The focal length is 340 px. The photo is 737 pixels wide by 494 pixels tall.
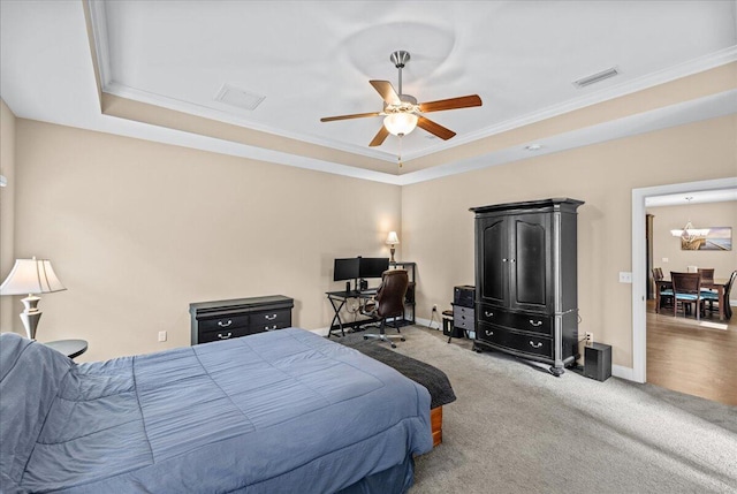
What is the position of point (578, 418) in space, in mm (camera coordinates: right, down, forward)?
(1757, 1434, 2869)

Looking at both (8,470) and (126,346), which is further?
(126,346)

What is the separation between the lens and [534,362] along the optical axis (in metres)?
4.17

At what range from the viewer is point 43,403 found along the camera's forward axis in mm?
1575

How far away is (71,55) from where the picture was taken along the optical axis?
7.36 feet

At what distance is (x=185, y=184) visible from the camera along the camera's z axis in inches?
166

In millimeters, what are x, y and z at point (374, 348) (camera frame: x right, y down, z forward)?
(55, 886, 3000)

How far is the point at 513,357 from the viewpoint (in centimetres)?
438

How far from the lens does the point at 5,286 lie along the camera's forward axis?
260cm

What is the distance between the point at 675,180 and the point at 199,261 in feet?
17.5

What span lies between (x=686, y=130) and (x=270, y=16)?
3977mm

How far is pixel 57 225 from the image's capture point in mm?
3436

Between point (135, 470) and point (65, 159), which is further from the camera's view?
point (65, 159)

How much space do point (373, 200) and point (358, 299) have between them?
5.80 ft

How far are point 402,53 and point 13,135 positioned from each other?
3613 millimetres

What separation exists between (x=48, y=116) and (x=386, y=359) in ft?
12.6

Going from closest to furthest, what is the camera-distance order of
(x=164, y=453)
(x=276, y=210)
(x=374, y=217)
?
(x=164, y=453) < (x=276, y=210) < (x=374, y=217)

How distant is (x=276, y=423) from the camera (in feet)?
5.16

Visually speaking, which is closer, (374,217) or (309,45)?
(309,45)

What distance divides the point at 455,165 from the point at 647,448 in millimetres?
3784

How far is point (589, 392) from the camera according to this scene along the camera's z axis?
133 inches

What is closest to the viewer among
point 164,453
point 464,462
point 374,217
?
point 164,453

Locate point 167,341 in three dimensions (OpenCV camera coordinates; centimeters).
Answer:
(-239, 112, 408)
